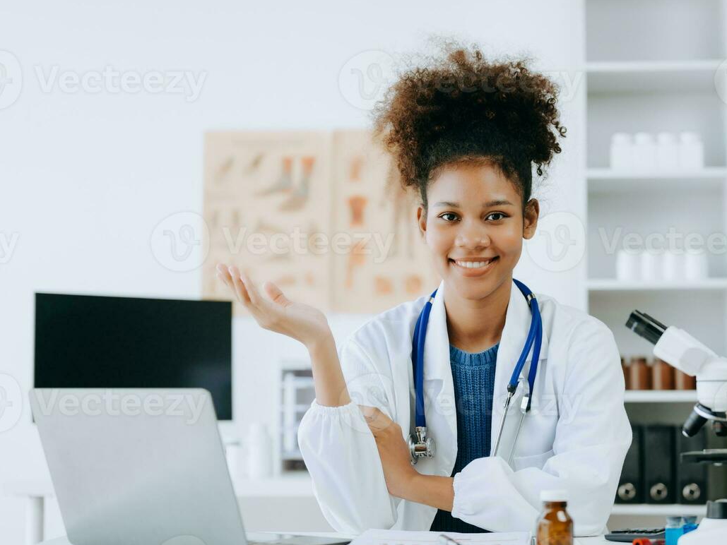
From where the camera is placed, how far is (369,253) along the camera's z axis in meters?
3.46

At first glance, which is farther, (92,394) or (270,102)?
(270,102)

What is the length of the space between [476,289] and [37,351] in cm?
158

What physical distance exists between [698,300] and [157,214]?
197 centimetres

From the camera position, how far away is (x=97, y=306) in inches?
112

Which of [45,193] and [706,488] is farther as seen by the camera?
[45,193]

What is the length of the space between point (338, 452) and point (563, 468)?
33cm

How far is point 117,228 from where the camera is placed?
11.6 ft

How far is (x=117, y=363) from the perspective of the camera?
286 centimetres

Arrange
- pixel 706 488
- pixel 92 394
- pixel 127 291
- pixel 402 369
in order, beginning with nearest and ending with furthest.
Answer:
pixel 92 394
pixel 402 369
pixel 706 488
pixel 127 291

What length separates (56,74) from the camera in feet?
11.9

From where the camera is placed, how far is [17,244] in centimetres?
359

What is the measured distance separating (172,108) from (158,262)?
58 centimetres

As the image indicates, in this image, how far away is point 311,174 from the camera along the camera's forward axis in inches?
137

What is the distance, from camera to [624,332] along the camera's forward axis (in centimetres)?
333

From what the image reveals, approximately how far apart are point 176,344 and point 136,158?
3.01 feet

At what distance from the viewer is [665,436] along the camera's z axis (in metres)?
2.97

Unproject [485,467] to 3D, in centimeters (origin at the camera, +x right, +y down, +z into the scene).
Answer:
(17, 28, 135)

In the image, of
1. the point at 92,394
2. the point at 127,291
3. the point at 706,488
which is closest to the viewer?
the point at 92,394

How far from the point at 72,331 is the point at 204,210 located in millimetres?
848

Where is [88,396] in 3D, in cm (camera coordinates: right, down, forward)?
(-32, 15, 114)

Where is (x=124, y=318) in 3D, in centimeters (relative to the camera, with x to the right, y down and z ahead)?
(-71, 14, 289)
